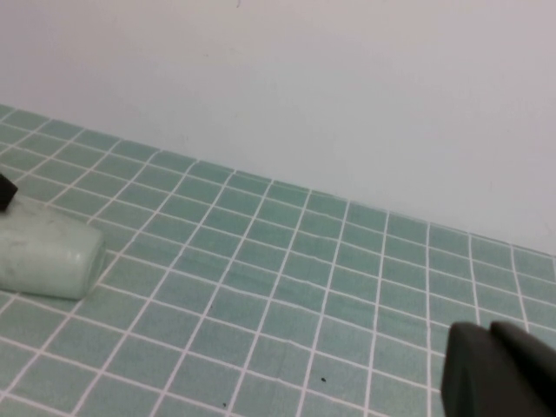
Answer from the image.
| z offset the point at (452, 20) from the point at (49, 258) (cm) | 8 |
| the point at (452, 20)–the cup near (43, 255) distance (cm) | 42 |
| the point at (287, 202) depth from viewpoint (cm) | 62 |
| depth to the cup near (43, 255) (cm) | 42 |
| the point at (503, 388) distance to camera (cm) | 9 |
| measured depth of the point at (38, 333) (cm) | 40 |
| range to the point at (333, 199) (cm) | 64 |
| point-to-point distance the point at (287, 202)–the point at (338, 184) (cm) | 7 |
